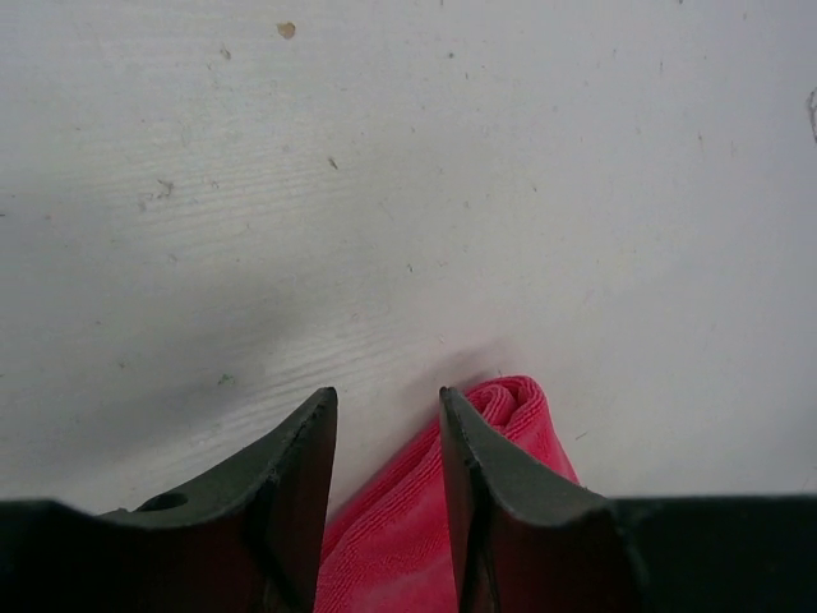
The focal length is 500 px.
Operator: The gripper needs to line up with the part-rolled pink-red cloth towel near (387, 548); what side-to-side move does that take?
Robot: left 0.5 cm
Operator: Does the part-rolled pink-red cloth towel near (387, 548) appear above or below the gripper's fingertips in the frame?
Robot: below
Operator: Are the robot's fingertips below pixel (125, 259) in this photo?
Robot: yes
